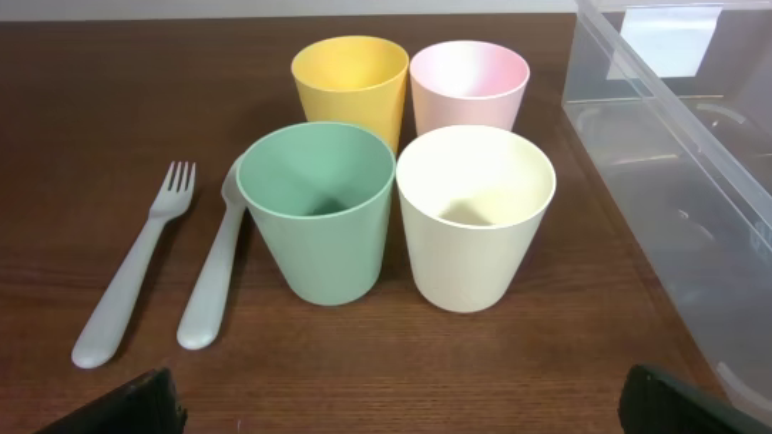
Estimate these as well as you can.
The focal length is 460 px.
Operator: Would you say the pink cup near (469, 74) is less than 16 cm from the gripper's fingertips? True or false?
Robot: False
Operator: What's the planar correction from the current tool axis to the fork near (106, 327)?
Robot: Left: 16.5 cm, down: 8.8 cm
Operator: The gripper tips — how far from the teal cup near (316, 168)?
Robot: ~19.5 cm
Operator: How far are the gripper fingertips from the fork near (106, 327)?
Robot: ~22.9 cm
